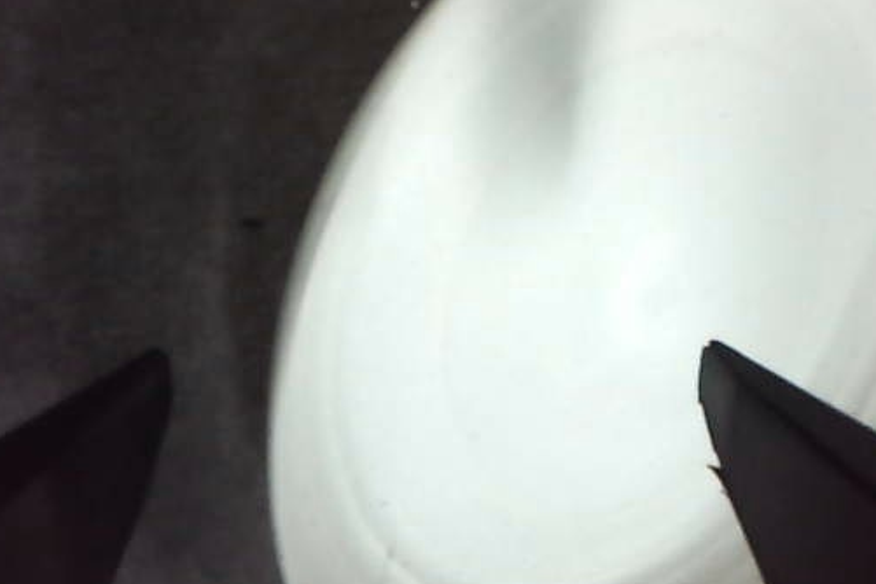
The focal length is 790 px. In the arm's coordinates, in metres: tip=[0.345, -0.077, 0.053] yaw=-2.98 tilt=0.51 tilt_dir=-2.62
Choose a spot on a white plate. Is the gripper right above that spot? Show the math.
White plate: at (679, 123)
Going straight down, the gripper lands at: (382, 318)
Error right in the picture ≈ 0.074 m
Error up in the picture ≈ 0.031 m
Picture right, in the arm's axes = (cos(yaw), sin(yaw)) = (cos(-2.98), sin(-2.98)) = (-0.987, -0.161)
Picture up, in the arm's axes = (-sin(yaw), cos(yaw)) = (0.161, -0.987)
Move = error right · picture right + error up · picture up = 0.074 · (-0.987, -0.161) + 0.031 · (0.161, -0.987) = (-0.068, -0.043) m
Target = tip + move = (0.345, -0.077) + (-0.068, -0.043) = (0.277, -0.120) m
Length of the move = √((-0.068)² + (-0.043)²) = 0.080 m
Lined up (within 0.02 m)? 0.080 ≥ 0.02, so no
